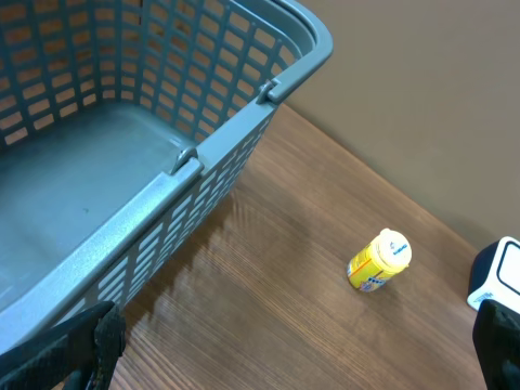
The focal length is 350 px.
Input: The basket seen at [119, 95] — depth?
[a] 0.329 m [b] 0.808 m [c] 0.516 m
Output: c
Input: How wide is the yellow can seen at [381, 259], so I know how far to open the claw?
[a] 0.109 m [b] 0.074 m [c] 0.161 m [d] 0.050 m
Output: d
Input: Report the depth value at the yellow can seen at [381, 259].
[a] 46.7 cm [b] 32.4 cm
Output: a
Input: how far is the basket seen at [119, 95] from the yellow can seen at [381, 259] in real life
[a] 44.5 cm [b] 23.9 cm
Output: a
